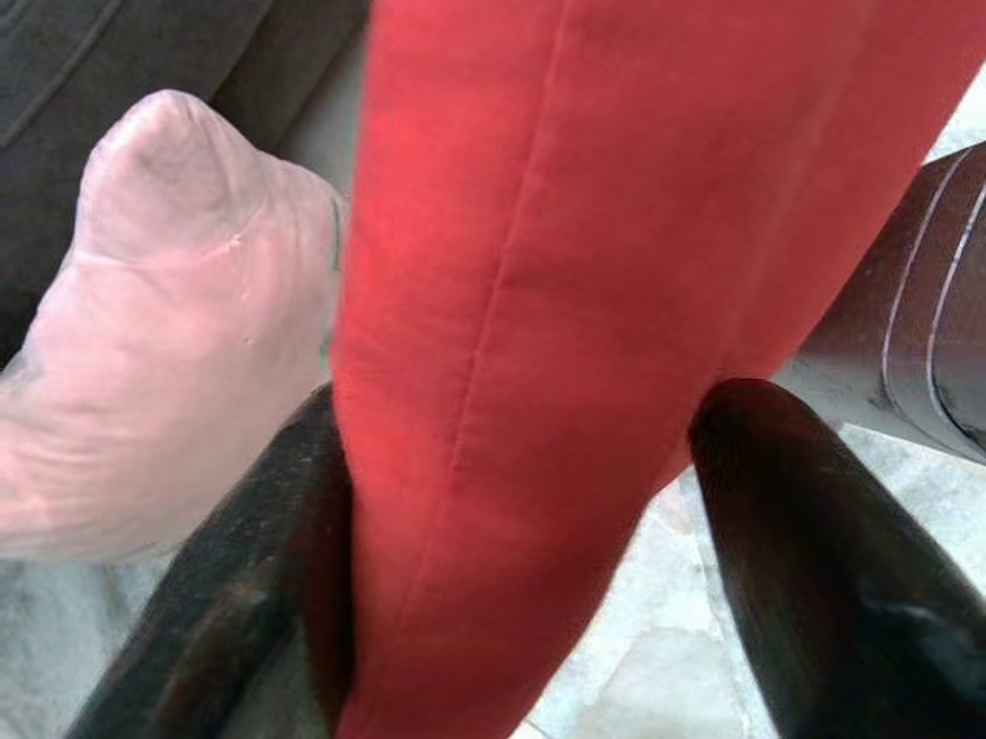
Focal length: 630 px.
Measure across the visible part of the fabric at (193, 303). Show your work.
Real span ≈ 36.5 cm
Opposite edges: (89, 558), (257, 150)
Apparent span = √((257 - 89)² + (558 - 150)²) = 441 px
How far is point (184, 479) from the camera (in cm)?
52.5
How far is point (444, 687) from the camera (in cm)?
6.8
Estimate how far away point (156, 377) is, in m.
0.46
